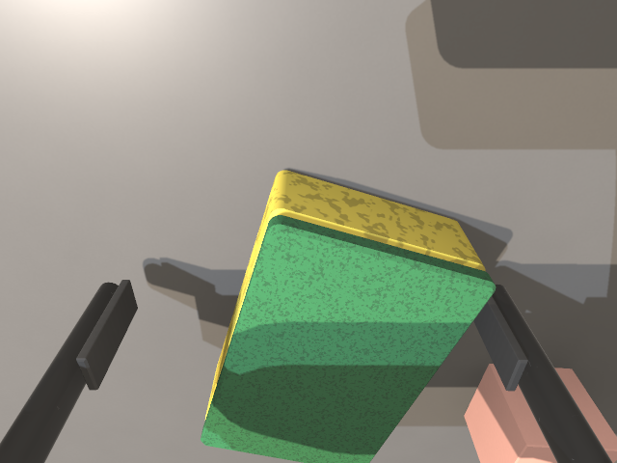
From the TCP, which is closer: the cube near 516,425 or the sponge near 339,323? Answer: sponge
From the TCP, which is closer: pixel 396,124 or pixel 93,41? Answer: pixel 396,124
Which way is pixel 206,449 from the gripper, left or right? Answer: left
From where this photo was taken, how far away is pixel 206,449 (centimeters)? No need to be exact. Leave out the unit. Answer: 19
